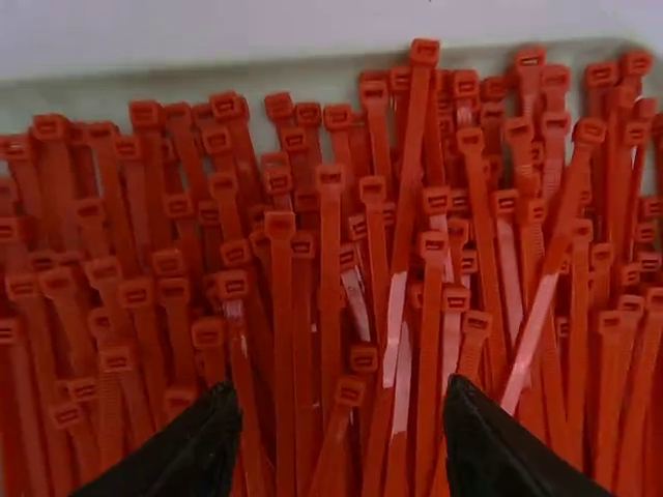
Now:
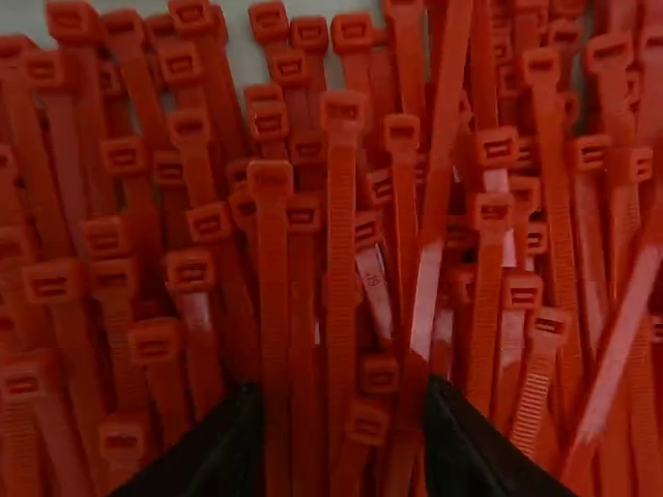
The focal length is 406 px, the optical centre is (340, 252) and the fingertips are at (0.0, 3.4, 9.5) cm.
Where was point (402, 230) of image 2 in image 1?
[374, 257]
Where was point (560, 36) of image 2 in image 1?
[490, 114]
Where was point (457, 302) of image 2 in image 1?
[411, 307]
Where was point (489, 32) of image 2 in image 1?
[435, 115]
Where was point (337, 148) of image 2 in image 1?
[326, 203]
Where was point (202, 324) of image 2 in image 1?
[239, 321]
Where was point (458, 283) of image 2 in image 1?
[412, 293]
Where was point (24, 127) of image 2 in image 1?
[110, 186]
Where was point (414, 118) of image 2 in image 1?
[382, 178]
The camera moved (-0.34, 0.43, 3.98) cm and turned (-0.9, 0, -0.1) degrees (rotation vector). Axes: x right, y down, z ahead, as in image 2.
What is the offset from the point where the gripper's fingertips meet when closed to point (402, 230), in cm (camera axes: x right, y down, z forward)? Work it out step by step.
Same point in image 1: (374, 257)
Lens distortion: small
Corrected for the turn = (374, 257) rotated by (0.9, 0, 0.1) degrees = (374, 251)
Parallax in x = 374 − 402 = -28 px
Pixels from centre = 374 − 340 = 34 px
Depth = (focal length × move right − pixels from centre × move ahead) / parallax = (406 × (-0.34) − 34 × 3.98) / (-28) = (-138.04 − 135.32) / (-28) = -273.36 / (-28) = 9.8 cm
Right of the camera = (x − centre x) × depth / focal length = (402 − 340) × 9.8 / 406 = 1.5 cm
Down from the camera = (y − centre y) × depth / focal length = (230 − 252) × 9.8 / 406 = -0.5 cm
From the fingertips = (right, down, depth) − fingertips = (1.5, -0.5, 9.8) − (0.0, 3.4, 9.5) = (1.5, -3.9, 0.3) cm
Between the fingers? no
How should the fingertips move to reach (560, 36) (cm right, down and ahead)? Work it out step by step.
Same point in image 1: (490, 114)
Lens distortion: small
Corrected for the turn = (490, 114) rotated by (0.9, 0, 0.1) degrees = (491, 107)
Parallax in y = 107 − 36 = 71 px
Pixels from centre = 107 − 252 = -145 px
Depth = (focal length × move down − pixels from centre × move ahead) / parallax = (406 × 0.43 − (-145) × 3.98) / 71 = (174.58 − (-577.1)) / 71 = 751.68 / 71 = 10.6 cm
Right of the camera = (x − centre x) × depth / focal length = (560 − 340) × 10.6 / 406 = 5.7 cm
Down from the camera = (y − centre y) × depth / focal length = (36 − 252) × 10.6 / 406 = -5.6 cm
From the fingertips = (right, down, depth) − fingertips = (5.7, -5.6, 10.6) − (0.0, 3.4, 9.5) = (5.7, -9.0, 1.1) cm
Between the fingers? no
